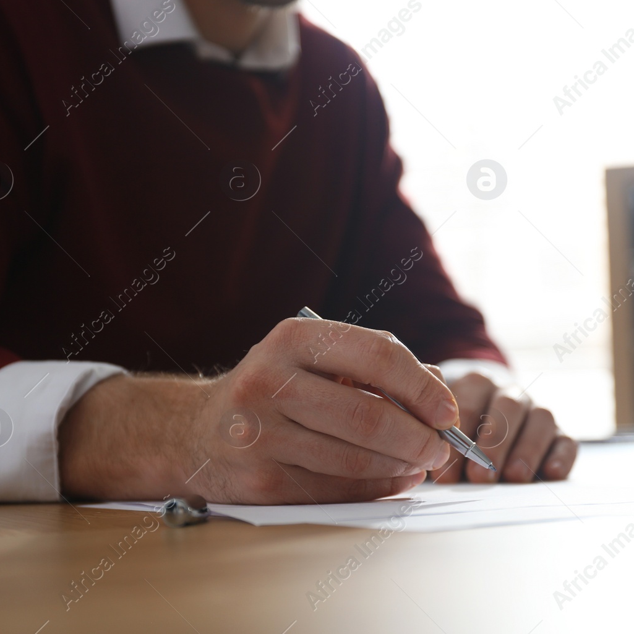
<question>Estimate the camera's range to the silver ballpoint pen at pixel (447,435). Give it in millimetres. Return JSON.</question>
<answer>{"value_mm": 479}</answer>
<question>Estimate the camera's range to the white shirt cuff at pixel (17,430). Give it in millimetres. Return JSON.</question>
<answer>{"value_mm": 517}</answer>
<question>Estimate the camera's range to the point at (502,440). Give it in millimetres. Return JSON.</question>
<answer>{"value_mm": 586}</answer>
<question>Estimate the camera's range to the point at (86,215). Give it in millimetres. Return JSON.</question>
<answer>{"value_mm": 757}</answer>
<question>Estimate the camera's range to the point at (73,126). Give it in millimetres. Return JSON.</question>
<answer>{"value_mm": 745}</answer>
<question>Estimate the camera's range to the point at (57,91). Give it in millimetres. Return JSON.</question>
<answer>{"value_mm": 739}</answer>
